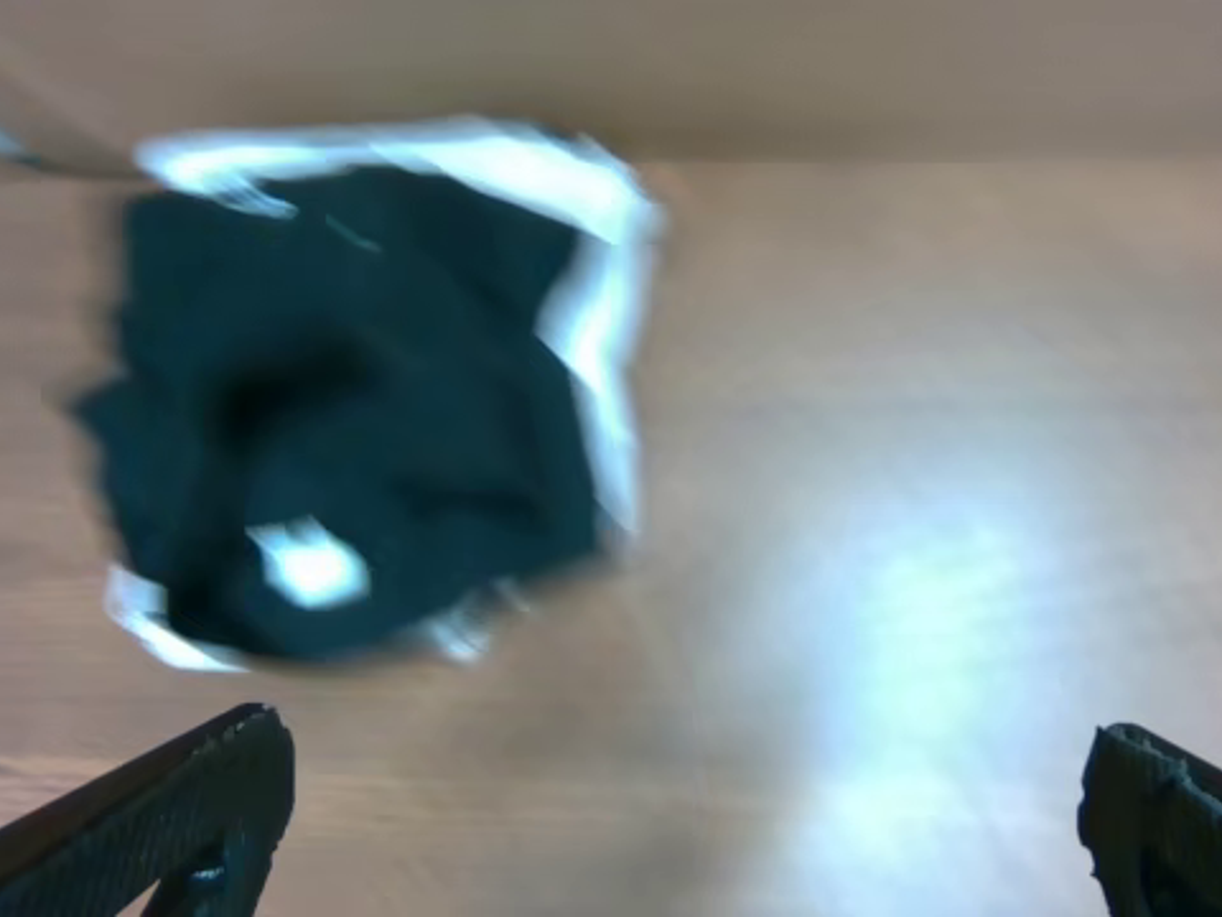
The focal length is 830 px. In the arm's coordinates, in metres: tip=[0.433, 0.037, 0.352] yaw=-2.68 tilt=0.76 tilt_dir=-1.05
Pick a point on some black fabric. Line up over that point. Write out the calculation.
Black fabric: pixel (344, 390)
Spot straight below the gripper: (728, 728)
Gap right in the image ≈ -0.155 m
Gap up in the image ≈ 0.132 m
Image right, in the arm's axes = (cos(yaw), sin(yaw)) = (cos(-2.68), sin(-2.68)) = (-0.895, -0.445)
Image up, in the arm's axes = (-sin(yaw), cos(yaw)) = (0.445, -0.895)
Move = gap right * image right + gap up * image up = -0.155 * (-0.895, -0.445) + 0.132 * (0.445, -0.895) = (0.197, -0.049) m
New position = tip + move = (0.433, 0.037) + (0.197, -0.049) = (0.630, -0.012) m
Length of the move = sqrt(0.197^2 + (-0.049)^2) = 0.203 m
Lined up to begin with (within 0.02 m)? 0.203 >= 0.02, so no
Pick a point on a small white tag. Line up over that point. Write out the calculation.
Small white tag: pixel (316, 571)
Spot straight below the gripper: (728, 728)
Gap right in the image ≈ -0.164 m
Gap up in the image ≈ 0.059 m
Image right, in the arm's axes = (cos(yaw), sin(yaw)) = (cos(-2.68), sin(-2.68)) = (-0.895, -0.445)
Image up, in the arm's axes = (-sin(yaw), cos(yaw)) = (0.445, -0.895)
Move = gap right * image right + gap up * image up = -0.164 * (-0.895, -0.445) + 0.059 * (0.445, -0.895) = (0.173, 0.020) m
New position = tip + move = (0.433, 0.037) + (0.173, 0.020) = (0.606, 0.057) m
Length of the move = sqrt(0.173^2 + 0.020^2) = 0.174 m
Lined up to begin with (within 0.02 m)? 0.174 >= 0.02, so no
